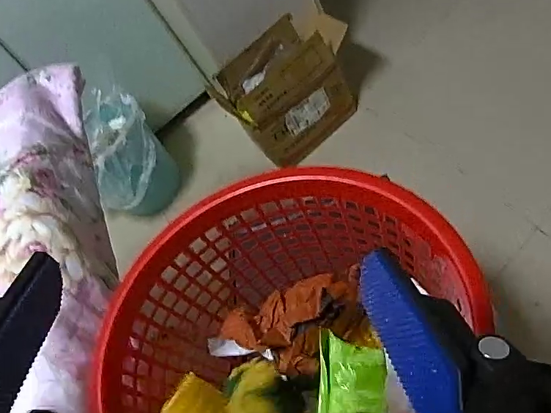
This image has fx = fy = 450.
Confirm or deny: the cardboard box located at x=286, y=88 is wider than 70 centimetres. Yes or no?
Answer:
no
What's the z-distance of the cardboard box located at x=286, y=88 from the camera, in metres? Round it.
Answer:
1.01
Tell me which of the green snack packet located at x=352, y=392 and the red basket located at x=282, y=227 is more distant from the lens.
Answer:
red basket
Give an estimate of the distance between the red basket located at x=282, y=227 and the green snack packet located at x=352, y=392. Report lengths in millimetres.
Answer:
107
